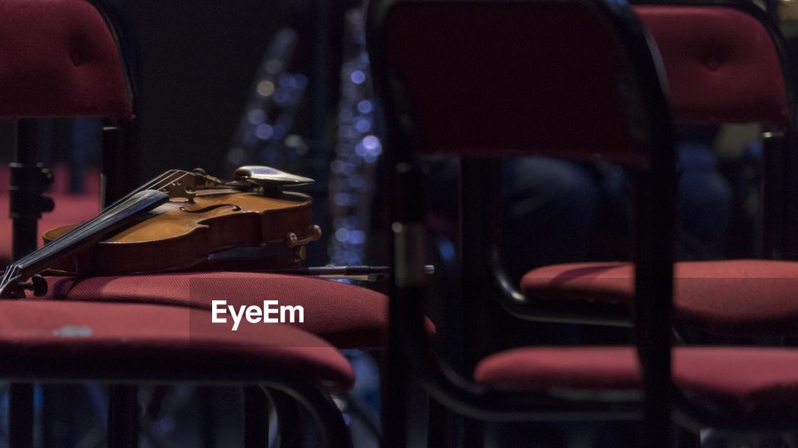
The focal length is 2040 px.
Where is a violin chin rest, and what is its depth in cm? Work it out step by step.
Location: (268, 177)
Endpoints: (232, 172), (312, 182)
Span in the image = √((312 - 232)² + (182 - 172)²) = 81 px
True span ≈ 8.9 cm
Depth = focal length × true span / span in the image = 2040 × 8.9 / 81 = 224.1 cm
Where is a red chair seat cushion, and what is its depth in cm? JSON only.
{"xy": [132, 337], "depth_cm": 177.0}
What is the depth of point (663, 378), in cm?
170.8
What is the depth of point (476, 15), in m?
1.786
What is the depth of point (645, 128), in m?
1.725
